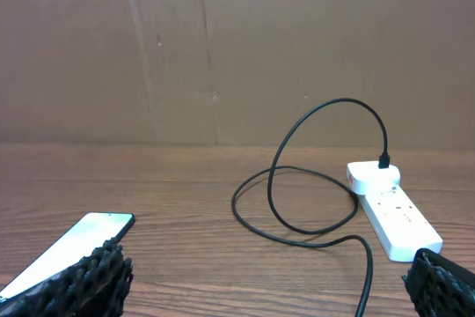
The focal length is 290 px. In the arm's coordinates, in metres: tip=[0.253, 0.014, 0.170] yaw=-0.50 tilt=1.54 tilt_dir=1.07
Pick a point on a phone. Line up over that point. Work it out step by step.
Phone: at (101, 225)
Spot straight below the gripper: below the picture
Gap right in the picture ≈ -0.239 m
Gap up in the picture ≈ 0.232 m
Picture right, in the arm's axes = (cos(yaw), sin(yaw)) = (cos(-0.50), sin(-0.50)) = (0.878, -0.479)
Picture up, in the arm's axes = (-sin(yaw), cos(yaw)) = (0.479, 0.878)
Move = gap right · picture right + gap up · picture up = -0.239 · (0.878, -0.479) + 0.232 · (0.479, 0.878) = (-0.099, 0.318) m
Target = tip + move = (0.253, 0.014) + (-0.099, 0.318) = (0.154, 0.332) m
Distance to move = √((-0.099)² + 0.318²) = 0.333 m
Lined up before moving (within 0.02 m)? 0.333 ≥ 0.02, so no
